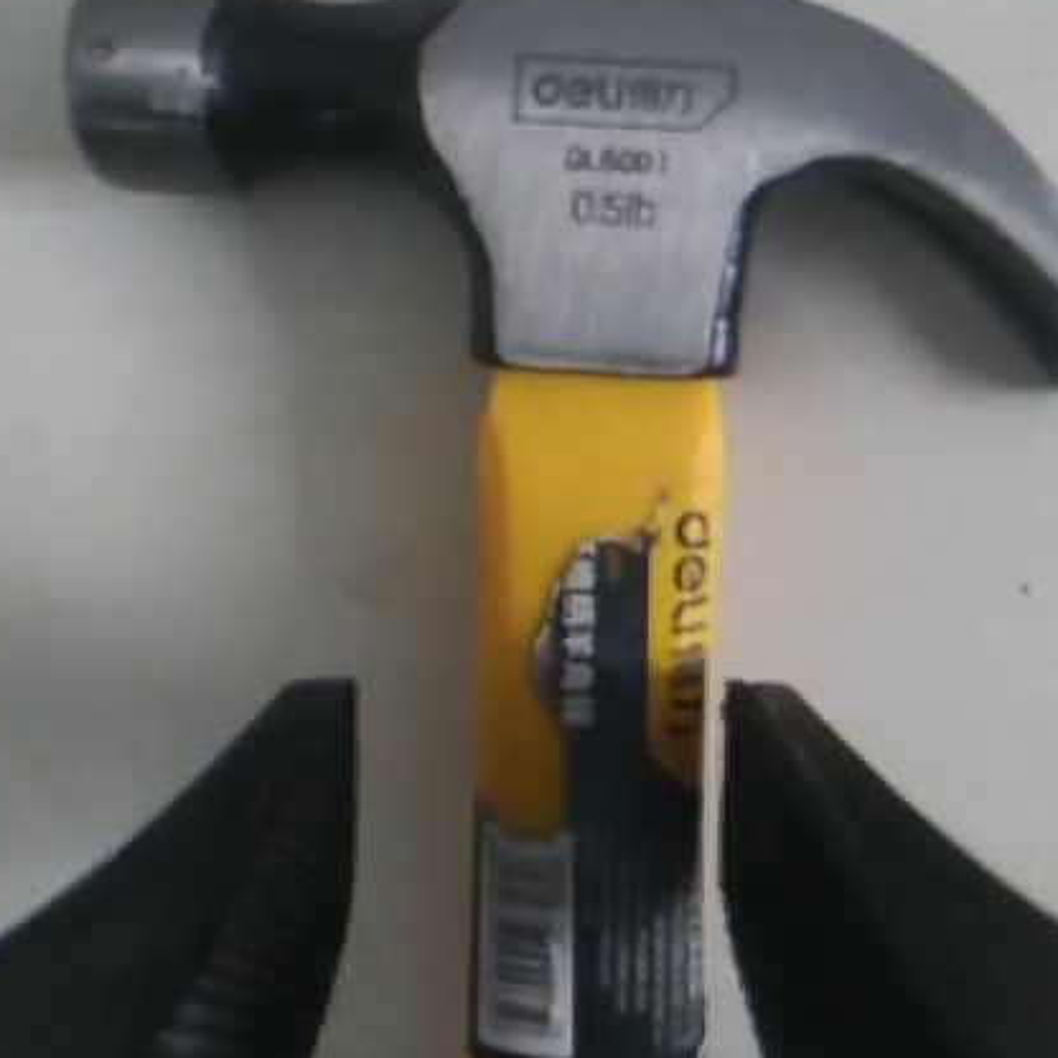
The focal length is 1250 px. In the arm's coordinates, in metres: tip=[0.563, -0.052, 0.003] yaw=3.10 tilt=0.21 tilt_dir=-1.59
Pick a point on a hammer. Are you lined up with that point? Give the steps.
Hammer: at (598, 115)
Where the gripper would land: (551, 758)
Offset right in the picture ≈ 0.004 m
Offset up in the picture ≈ 0.061 m
Picture right, in the arm's axes = (cos(yaw), sin(yaw)) = (cos(3.10), sin(3.10)) = (-0.999, 0.042)
Picture up, in the arm's axes = (-sin(yaw), cos(yaw)) = (-0.042, -0.999)
Move = offset right × picture right + offset up × picture up = 0.004 × (-0.999, 0.042) + 0.061 × (-0.042, -0.999) = (-0.007, -0.061) m
Target = tip + move = (0.563, -0.052) + (-0.007, -0.061) = (0.556, -0.113) m
Distance to move = √((-0.007)² + (-0.061)²) = 0.061 m
Lined up (within 0.02 m)? 0.061 ≥ 0.02, so no
